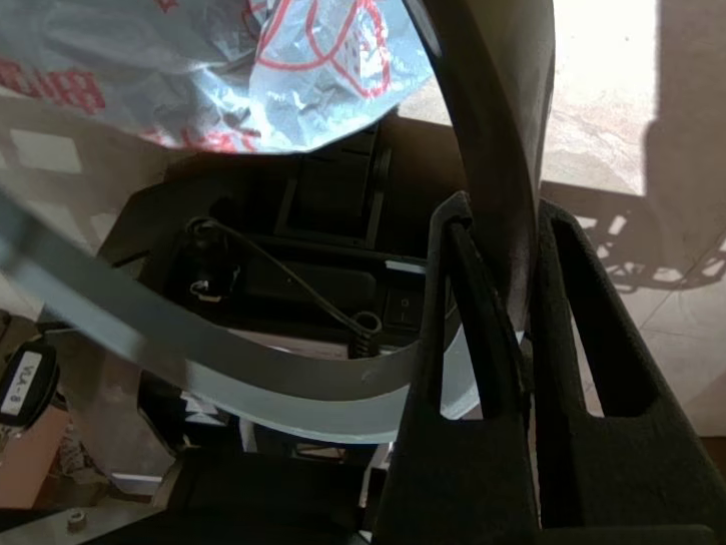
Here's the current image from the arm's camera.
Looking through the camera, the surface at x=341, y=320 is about 46.0 centimetres away.
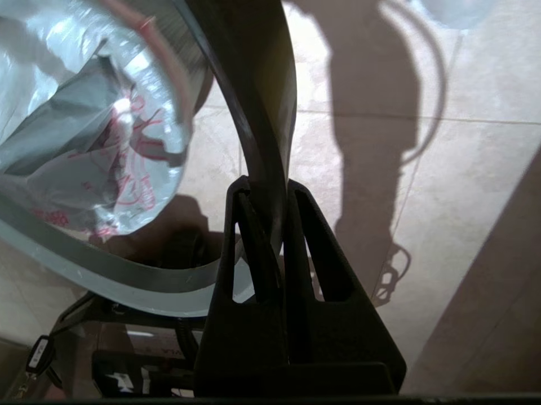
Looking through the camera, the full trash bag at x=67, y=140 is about 40.4 centimetres away.
